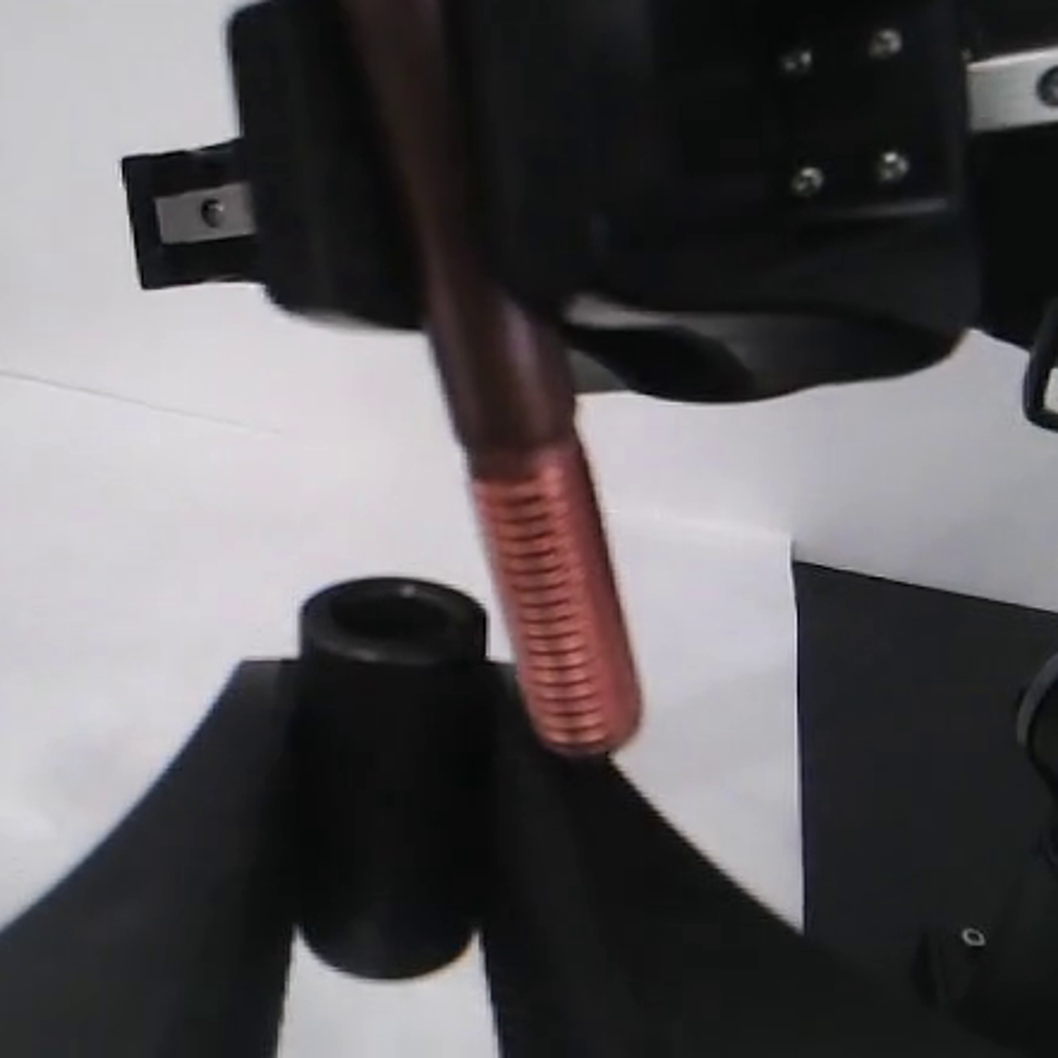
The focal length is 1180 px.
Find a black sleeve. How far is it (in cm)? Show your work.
Location: (388, 748)
Opposite edges: (391, 578), (391, 980)
Size in the image = 980 - 578 = 402 px
True size ≈ 3.6 cm
Distance = focal length × true size / size in the image = 1180 × 3.6 / 402 = 10.6 cm
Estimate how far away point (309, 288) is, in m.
0.086
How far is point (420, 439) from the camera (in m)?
0.725
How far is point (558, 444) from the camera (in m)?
0.087
